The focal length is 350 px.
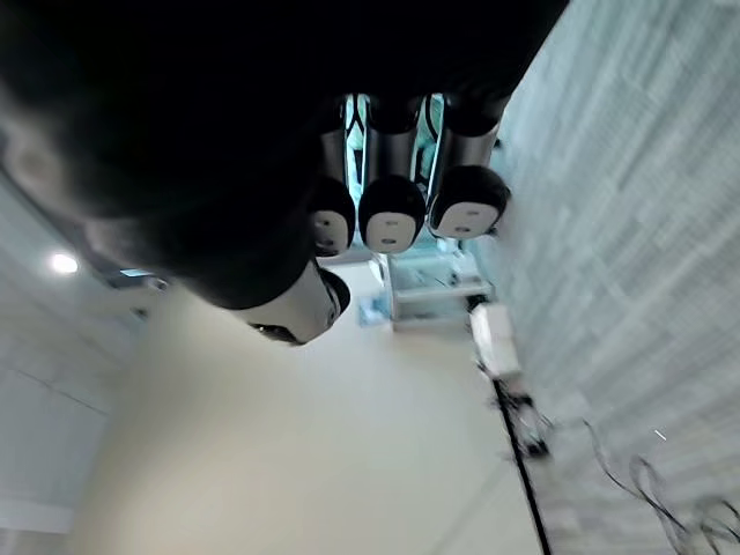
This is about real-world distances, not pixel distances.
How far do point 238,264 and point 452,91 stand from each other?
6.1 cm

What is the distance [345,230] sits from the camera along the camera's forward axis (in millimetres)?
122

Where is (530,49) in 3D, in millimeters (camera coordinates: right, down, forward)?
(36, -52, 75)

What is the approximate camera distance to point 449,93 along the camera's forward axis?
0.080 meters

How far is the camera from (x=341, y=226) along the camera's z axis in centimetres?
12.1

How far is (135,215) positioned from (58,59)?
0.023m

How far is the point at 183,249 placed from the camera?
6.5 centimetres

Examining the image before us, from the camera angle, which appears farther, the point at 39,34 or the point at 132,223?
the point at 132,223

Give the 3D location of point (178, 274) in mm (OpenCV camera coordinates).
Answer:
(-38, -3, 73)

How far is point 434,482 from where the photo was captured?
1.474m

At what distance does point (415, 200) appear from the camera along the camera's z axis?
126mm

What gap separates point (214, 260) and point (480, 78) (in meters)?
0.068

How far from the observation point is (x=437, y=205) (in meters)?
0.124

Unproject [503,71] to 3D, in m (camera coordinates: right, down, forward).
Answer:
(0.031, -0.047, 0.075)

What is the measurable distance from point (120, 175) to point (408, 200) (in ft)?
0.304

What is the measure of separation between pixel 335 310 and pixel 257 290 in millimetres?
75

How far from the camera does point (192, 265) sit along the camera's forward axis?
0.069m

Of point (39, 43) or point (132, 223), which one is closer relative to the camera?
point (39, 43)

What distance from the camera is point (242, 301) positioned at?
82mm
